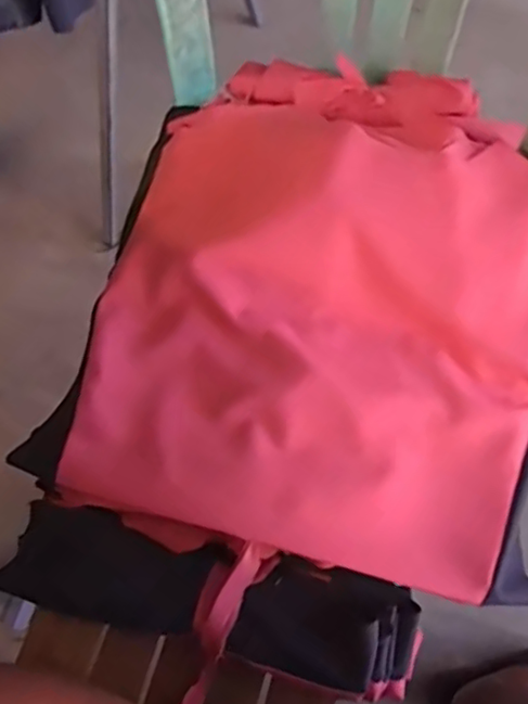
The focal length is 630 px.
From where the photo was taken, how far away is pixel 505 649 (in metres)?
0.906

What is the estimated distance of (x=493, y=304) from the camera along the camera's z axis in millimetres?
546

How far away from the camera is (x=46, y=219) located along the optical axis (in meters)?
1.309

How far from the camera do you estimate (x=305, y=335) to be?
1.823 feet

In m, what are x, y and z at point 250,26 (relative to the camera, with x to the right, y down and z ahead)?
(-0.023, -0.714, 1.444)

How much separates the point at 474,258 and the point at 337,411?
0.593ft

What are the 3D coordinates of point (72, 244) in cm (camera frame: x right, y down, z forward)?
(-38.4, -21.5, 134.8)

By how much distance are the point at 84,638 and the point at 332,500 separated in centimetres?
26.3

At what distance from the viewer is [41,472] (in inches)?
24.51

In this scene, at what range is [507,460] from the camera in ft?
1.786

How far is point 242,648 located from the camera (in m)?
0.517

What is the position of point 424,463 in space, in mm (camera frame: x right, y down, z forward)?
(141, 98, 535)

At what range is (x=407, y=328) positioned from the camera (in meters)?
0.555

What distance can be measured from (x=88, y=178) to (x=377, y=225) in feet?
2.919

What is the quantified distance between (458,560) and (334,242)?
292 mm

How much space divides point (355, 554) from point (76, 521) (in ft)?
0.880

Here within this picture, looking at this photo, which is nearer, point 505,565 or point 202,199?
point 505,565

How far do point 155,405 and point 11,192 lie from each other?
0.873 metres

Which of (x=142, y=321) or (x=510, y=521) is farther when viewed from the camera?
(x=142, y=321)

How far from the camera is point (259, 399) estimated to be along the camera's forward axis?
1.800 feet
